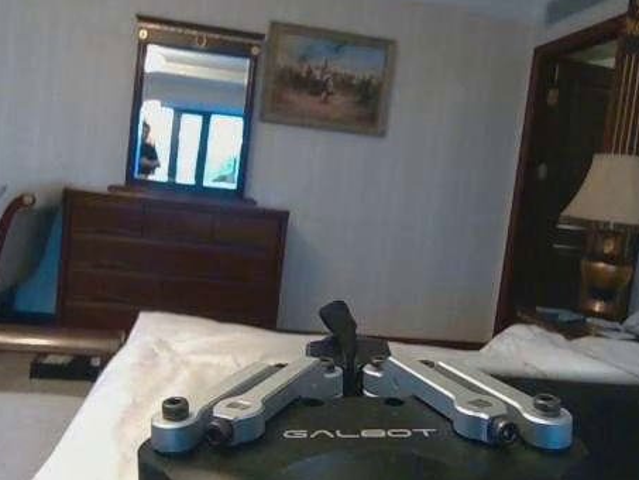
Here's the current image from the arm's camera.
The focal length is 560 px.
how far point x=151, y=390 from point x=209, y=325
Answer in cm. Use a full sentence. As the crow flies, point x=151, y=390 to point x=209, y=325 is 43.7 cm.
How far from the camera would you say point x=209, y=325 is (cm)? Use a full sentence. The distance from the camera to point x=209, y=325 is 149.8 cm.
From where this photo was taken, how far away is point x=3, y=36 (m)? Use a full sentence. The estimated depth of point x=3, y=36 from the camera is 3.051 m.
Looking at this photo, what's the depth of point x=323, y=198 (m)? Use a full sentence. From the viewpoint of this photo, point x=323, y=198 is 3.518 m away.
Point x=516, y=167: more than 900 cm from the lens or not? no
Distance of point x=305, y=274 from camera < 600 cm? yes
